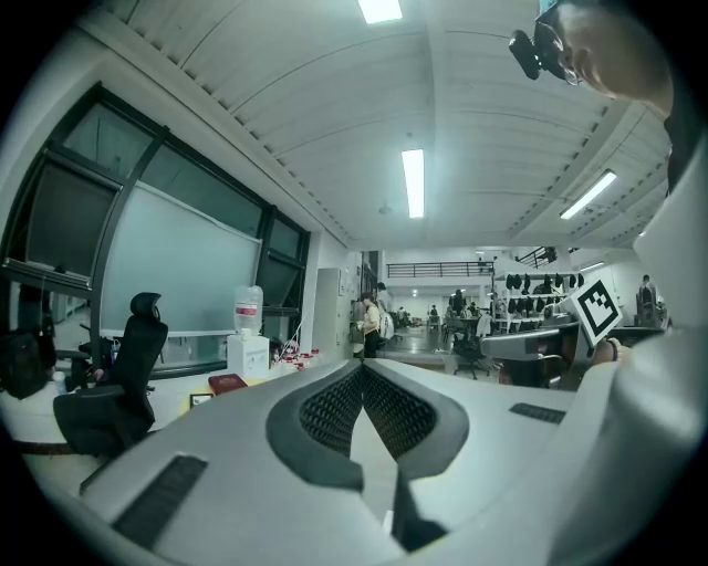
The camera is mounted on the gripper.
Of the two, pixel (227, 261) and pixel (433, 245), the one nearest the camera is pixel (227, 261).
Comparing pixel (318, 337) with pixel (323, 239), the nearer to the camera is pixel (318, 337).
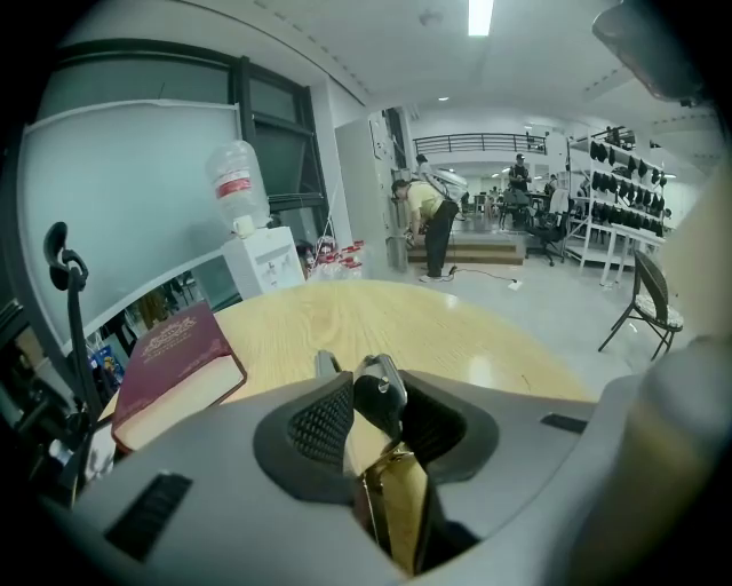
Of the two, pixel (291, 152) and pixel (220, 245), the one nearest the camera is pixel (220, 245).
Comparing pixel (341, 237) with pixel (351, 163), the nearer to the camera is pixel (351, 163).
